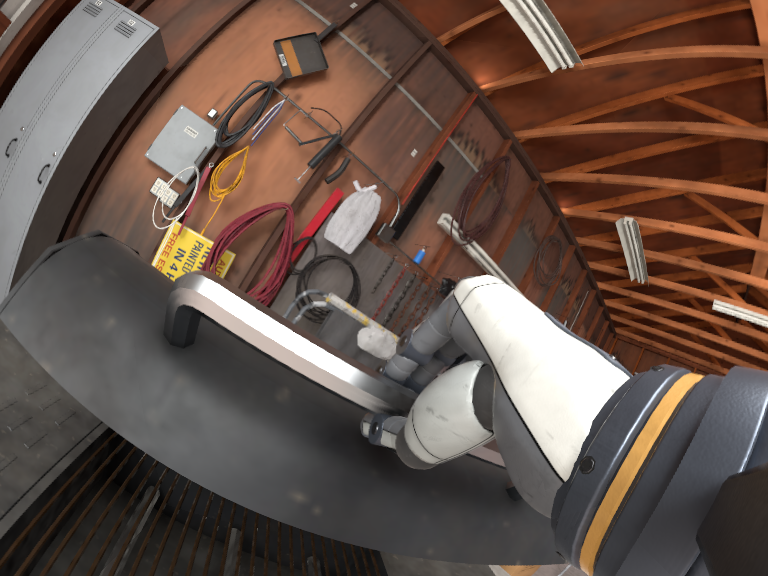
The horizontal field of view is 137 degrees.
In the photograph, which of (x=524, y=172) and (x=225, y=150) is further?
(x=524, y=172)

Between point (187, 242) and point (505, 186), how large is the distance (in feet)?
8.184

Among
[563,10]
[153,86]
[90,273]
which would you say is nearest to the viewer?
[90,273]

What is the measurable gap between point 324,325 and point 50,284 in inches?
66.91

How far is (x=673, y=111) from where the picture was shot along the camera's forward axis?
172.3 cm

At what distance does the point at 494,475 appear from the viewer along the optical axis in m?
0.247

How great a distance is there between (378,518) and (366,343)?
1.739 meters

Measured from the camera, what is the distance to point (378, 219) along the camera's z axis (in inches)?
92.84

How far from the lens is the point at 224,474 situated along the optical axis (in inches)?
5.36

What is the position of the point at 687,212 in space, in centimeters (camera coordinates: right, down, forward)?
(358.1, -89.1, 250.4)

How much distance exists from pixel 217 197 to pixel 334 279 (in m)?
0.964

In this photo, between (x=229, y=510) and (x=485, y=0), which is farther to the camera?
(x=485, y=0)

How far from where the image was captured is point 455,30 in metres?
1.908

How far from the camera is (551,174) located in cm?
298.6

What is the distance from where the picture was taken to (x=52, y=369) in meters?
0.103

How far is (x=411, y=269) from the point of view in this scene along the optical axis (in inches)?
102.59

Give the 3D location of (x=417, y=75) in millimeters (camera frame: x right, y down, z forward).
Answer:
(272, -1725, 2203)

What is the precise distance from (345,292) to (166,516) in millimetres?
1911

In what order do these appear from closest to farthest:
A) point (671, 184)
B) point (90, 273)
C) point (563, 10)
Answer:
point (90, 273) → point (563, 10) → point (671, 184)

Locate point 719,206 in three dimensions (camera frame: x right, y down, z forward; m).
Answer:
(3.870, -0.940, 2.149)

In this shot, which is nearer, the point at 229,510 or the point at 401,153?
the point at 229,510

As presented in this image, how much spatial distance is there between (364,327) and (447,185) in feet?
4.769

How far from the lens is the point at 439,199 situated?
2580 mm
